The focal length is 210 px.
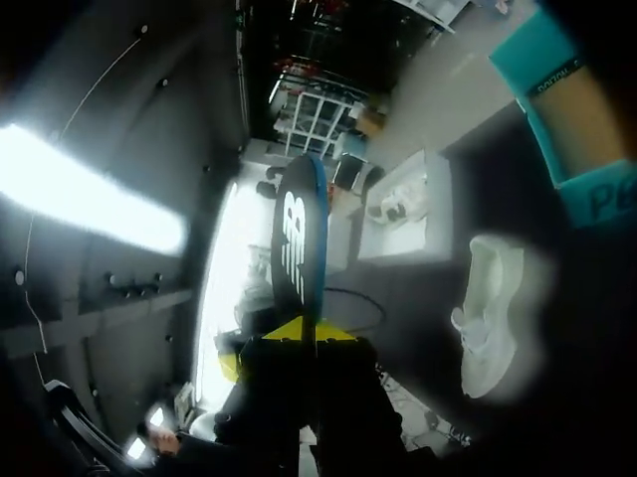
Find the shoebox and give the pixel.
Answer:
[587, 148]

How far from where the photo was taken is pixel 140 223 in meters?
1.365

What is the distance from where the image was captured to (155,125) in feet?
6.470

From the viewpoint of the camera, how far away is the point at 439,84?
4.772ft

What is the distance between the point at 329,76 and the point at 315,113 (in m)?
0.896

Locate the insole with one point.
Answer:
[300,238]

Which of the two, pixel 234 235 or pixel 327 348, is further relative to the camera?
pixel 234 235

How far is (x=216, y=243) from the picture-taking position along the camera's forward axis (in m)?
4.319

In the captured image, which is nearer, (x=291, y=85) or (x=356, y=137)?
(x=291, y=85)

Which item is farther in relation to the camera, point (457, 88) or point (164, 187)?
point (164, 187)

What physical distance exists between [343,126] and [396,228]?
359.5 centimetres

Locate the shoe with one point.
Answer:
(487, 317)

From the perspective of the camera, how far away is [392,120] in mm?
2533

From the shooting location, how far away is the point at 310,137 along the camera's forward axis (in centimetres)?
401.2

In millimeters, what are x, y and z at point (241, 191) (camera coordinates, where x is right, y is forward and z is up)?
(-1631, 4585, 1121)

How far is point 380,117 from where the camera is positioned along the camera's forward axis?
9.093 feet

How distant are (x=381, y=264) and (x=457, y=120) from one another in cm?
156.1

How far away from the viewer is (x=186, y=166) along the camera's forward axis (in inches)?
129.84

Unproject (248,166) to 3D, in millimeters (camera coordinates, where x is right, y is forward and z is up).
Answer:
(-1523, 4666, 1758)

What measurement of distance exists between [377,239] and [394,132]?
2371 mm
